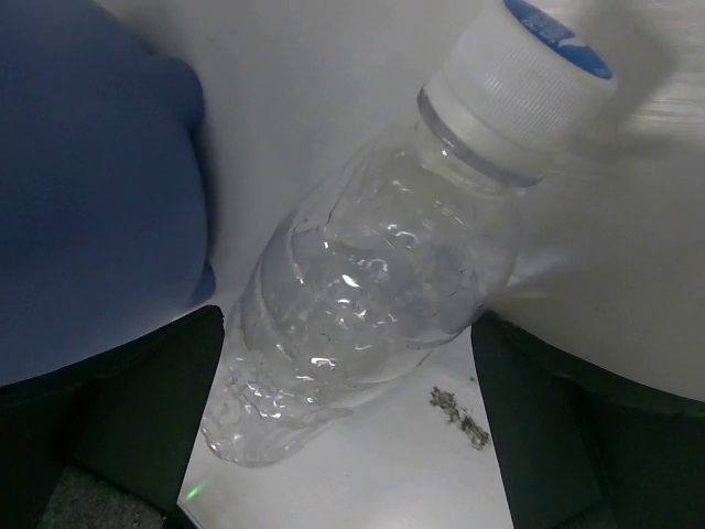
Prompt: The point at (279, 180) and the point at (529, 65): which is further from the camera?
Response: the point at (279, 180)

Prompt: Please report the distance between the lens and the point at (208, 44).
Response: about 19.4 cm

Prompt: Determine whether the point at (129, 411) or the point at (494, 351) is closer to the camera.
Response: the point at (129, 411)

Prompt: camera to the point at (587, 146) distance pls
Response: about 11.0 cm

Prompt: what depth is the point at (296, 465) at
Response: about 28.3 cm

Prompt: How much distance lies between the point at (529, 65) and the point at (494, 351), point to point?
Response: about 7.7 cm

